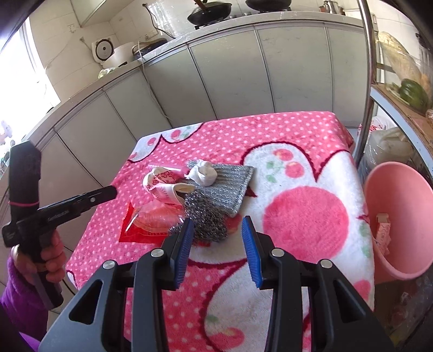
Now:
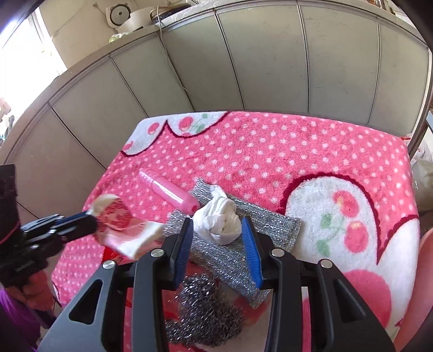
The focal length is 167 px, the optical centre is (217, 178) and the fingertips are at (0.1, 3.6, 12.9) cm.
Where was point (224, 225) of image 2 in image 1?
[206, 172]
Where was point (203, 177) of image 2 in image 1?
[192, 160]
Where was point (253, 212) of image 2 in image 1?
[223, 167]
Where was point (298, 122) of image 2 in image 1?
[249, 119]
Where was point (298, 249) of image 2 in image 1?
[253, 181]
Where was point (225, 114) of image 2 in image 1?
[201, 124]
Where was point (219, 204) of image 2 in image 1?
[202, 163]
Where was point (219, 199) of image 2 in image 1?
[201, 162]
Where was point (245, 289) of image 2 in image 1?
[225, 207]
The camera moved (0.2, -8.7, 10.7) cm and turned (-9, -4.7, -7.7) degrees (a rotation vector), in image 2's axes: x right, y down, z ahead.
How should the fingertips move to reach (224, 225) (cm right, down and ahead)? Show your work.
Same point in image 1: (206, 172)
Lens distortion: small
Without the rotation = (206, 172) rotated by (9, 4.7, 7.7) degrees = (222, 145)
Disparity in y = 145 - 225 = -80 px
Pixels from centre = 145 - 178 = -33 px
Depth = (focal length * move down - pixels from centre * move ahead) / disparity = (167 * (-8.7) - (-33) * 10.7) / (-80) = (-1452.9 - (-353.1)) / (-80) = -1099.8 / (-80) = 13.7 cm
Right of the camera = (x - centre x) * depth / focal length = (224 - 217) * 13.7 / 167 = 0.6 cm
Down from the camera = (y - centre y) * depth / focal length = (225 - 178) * 13.7 / 167 = 3.9 cm
Offset = (right, down, depth) - fingertips = (0.6, 3.9, 13.7) - (0.1, 3.6, 12.9) = (0.5, 0.3, 0.8) cm
Is that point where the fingertips would close? maybe
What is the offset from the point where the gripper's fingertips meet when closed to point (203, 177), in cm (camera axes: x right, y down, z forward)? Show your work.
Same point in image 1: (192, 160)
Lens distortion: small
Without the rotation = (192, 160) rotated by (9, 4.7, 7.7) degrees = (210, 131)
Disparity in y = 131 - 177 = -46 px
Pixels from centre = 131 - 178 = -47 px
Depth = (focal length * move down - pixels from centre * move ahead) / disparity = (167 * (-8.7) - (-47) * 10.7) / (-46) = (-1452.9 - (-502.9)) / (-46) = -950 / (-46) = 20.7 cm
Right of the camera = (x - centre x) * depth / focal length = (203 - 217) * 20.7 / 167 = -1.7 cm
Down from the camera = (y - centre y) * depth / focal length = (177 - 178) * 20.7 / 167 = -0.1 cm
Offset = (right, down, depth) - fingertips = (-1.7, -0.1, 20.7) - (0.1, 3.6, 12.9) = (-1.8, -3.7, 7.8) cm
Is that point where the fingertips would close? no
